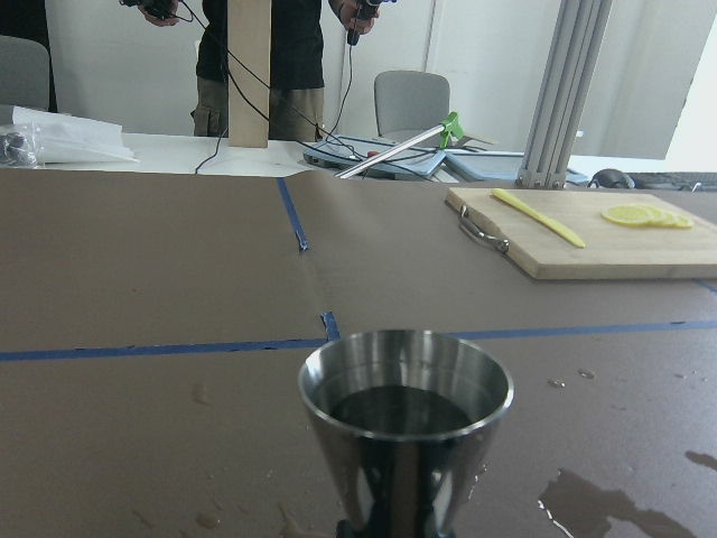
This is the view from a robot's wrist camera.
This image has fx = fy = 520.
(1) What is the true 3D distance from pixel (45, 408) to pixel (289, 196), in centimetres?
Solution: 40.7 cm
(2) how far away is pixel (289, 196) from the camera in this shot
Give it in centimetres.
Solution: 64.4 cm
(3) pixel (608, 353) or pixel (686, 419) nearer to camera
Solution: Pixel (686, 419)
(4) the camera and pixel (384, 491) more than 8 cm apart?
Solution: Yes
